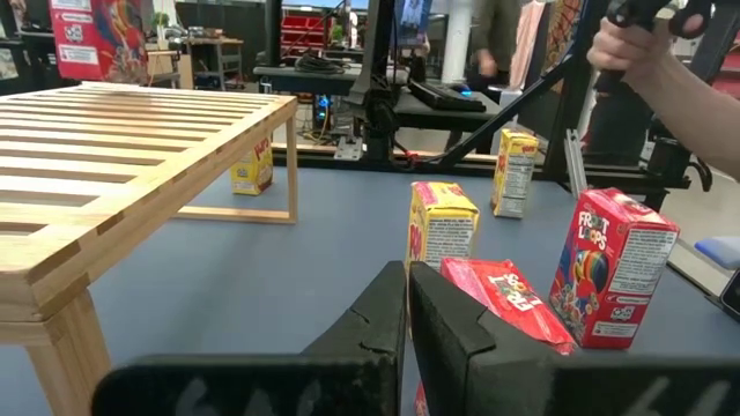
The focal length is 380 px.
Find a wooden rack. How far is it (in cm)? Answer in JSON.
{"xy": [117, 149], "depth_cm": 21.5}
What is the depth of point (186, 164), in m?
0.20
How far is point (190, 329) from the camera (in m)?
0.32
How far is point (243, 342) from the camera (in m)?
0.31
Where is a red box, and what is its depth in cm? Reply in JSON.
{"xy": [620, 242], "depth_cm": 28.7}
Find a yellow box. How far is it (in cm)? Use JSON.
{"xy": [517, 149], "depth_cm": 53.3}
